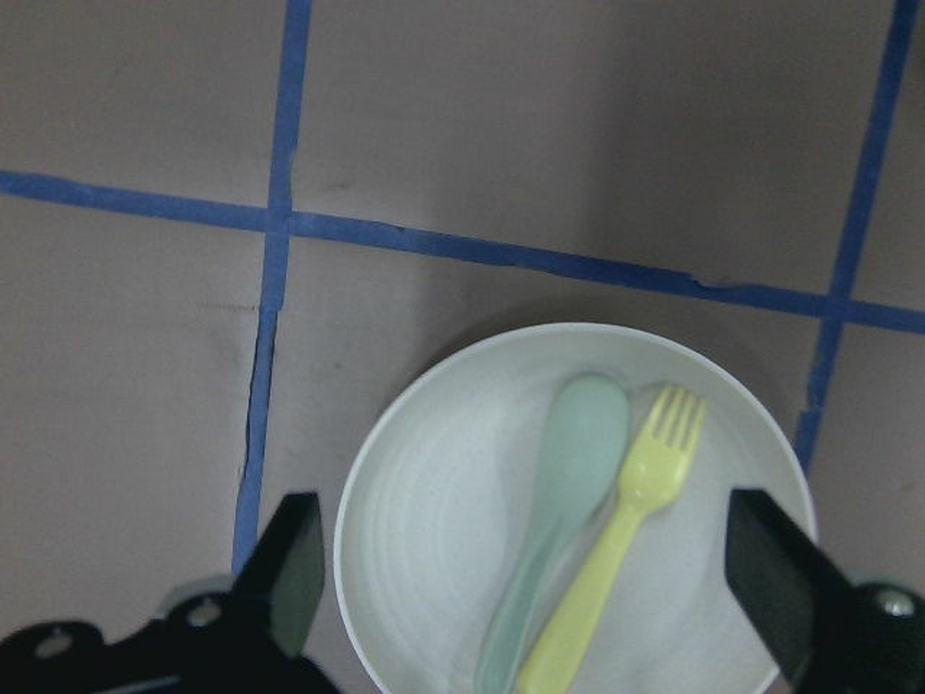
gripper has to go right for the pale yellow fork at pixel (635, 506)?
yes
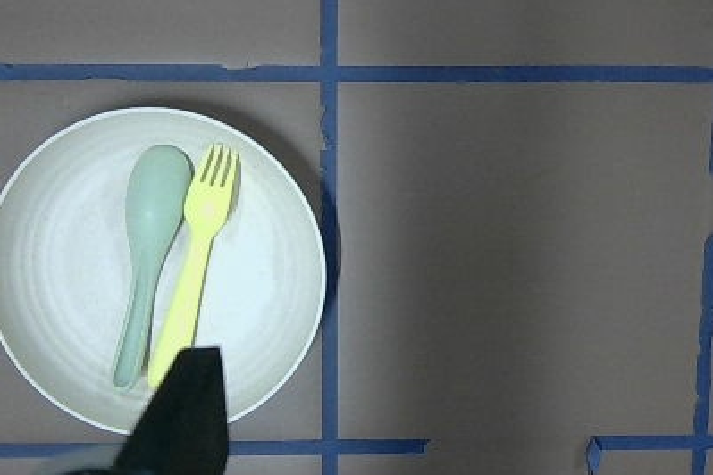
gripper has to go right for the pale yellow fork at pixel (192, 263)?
no
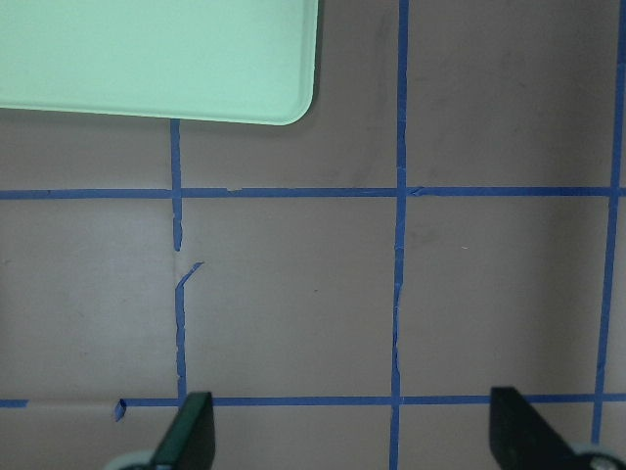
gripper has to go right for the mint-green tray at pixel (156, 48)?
no
